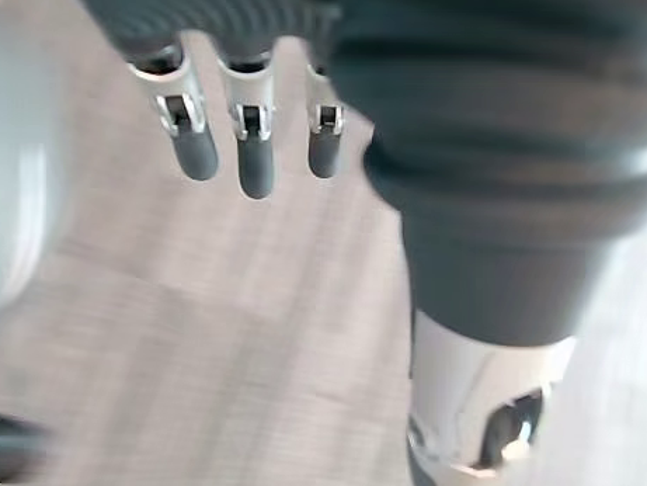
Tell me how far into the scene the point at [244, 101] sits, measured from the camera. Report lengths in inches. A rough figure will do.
Approximately 6 inches.

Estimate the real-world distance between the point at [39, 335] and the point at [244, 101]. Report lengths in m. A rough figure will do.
Approximately 0.49 metres.

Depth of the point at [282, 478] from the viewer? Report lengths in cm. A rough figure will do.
Approximately 65 centimetres.

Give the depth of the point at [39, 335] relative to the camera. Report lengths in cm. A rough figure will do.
Approximately 51 centimetres.

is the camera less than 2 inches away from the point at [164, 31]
Nope.

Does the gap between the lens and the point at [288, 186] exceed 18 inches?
Yep.

